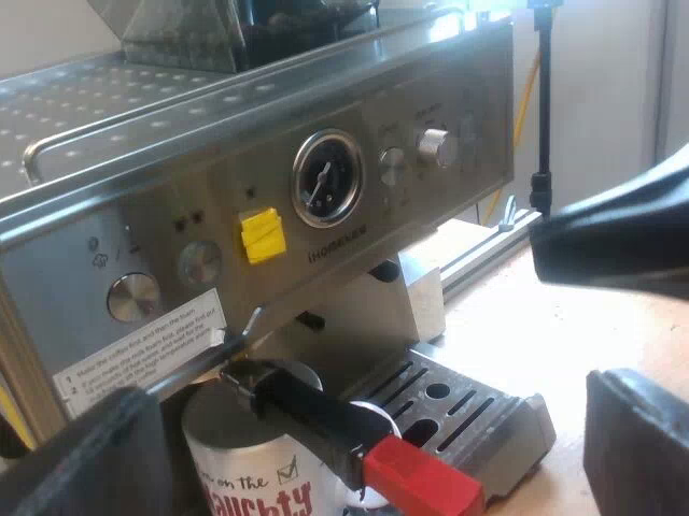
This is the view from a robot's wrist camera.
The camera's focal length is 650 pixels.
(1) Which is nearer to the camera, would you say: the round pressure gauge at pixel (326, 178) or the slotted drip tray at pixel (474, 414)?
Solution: the round pressure gauge
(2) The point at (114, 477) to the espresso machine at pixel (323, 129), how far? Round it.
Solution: 0.21 m
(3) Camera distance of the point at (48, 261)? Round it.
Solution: 0.22 m
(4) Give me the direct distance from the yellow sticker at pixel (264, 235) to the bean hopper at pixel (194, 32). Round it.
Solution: 0.14 m
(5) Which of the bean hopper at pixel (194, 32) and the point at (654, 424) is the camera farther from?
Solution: the bean hopper at pixel (194, 32)
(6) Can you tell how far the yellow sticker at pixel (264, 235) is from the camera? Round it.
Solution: 0.28 m
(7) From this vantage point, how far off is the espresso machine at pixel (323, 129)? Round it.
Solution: 0.29 m
